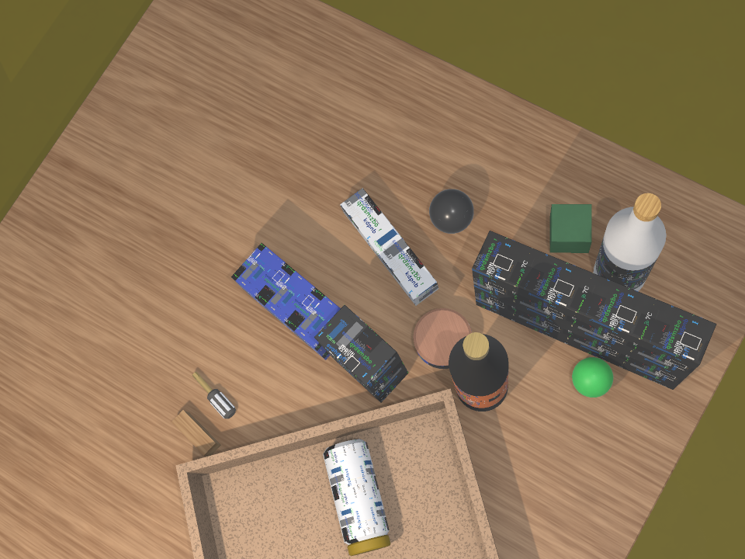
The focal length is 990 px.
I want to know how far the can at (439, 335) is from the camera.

Approximately 1.4 metres.

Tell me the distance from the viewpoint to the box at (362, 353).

Approximately 1.3 metres.

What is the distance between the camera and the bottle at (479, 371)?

Approximately 1.2 metres.

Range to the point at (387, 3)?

Approximately 2.6 metres.

